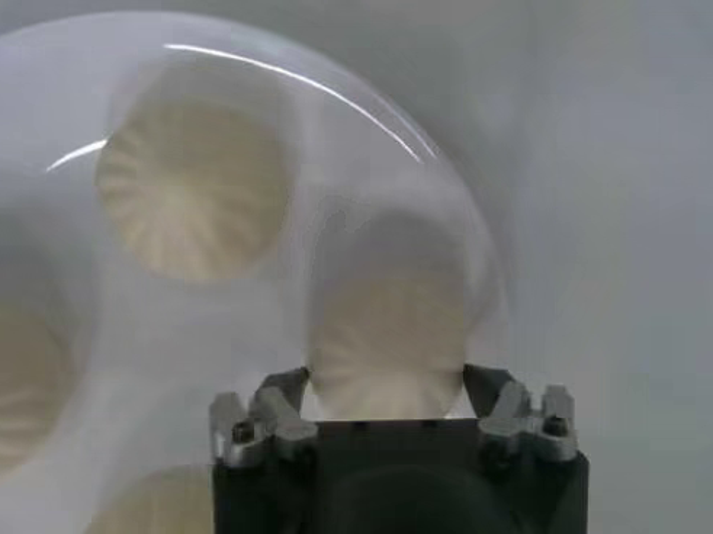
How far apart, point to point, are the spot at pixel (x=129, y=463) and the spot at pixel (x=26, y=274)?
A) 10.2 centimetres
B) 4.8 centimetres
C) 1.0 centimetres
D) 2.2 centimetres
A
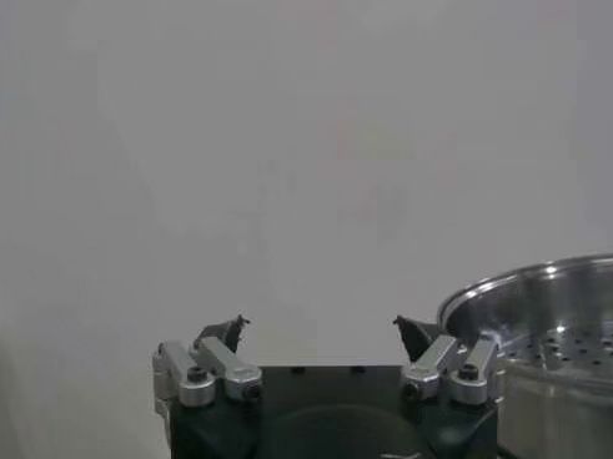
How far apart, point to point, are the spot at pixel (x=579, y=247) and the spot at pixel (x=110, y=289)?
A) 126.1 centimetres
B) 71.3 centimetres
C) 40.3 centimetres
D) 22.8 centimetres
B
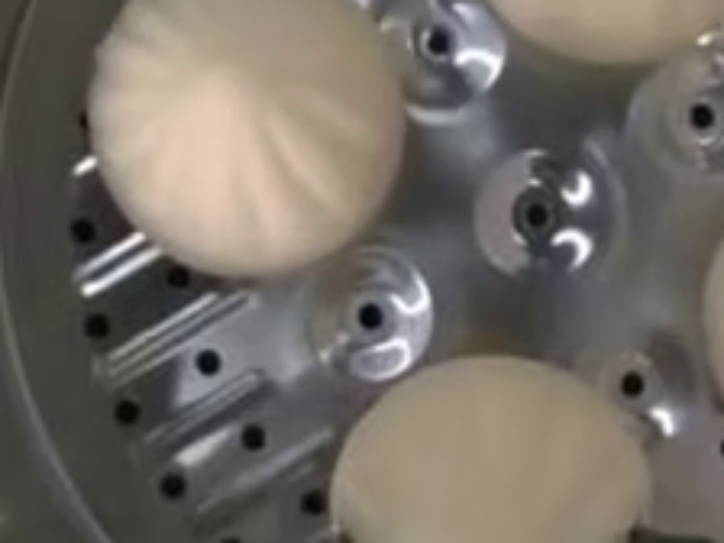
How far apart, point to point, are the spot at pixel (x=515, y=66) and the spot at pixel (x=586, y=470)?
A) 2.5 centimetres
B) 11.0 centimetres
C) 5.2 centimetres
B
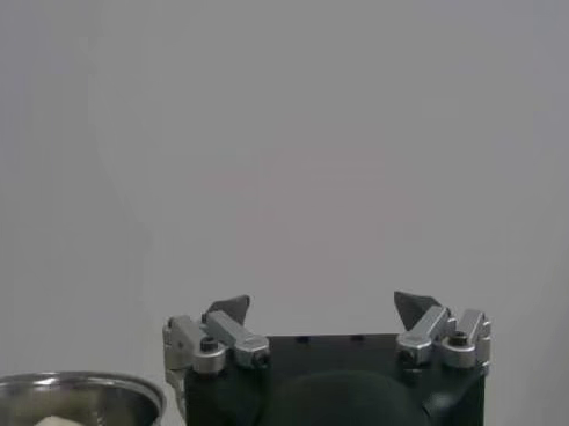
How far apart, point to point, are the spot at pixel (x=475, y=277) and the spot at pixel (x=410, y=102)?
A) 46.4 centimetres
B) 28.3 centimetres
B
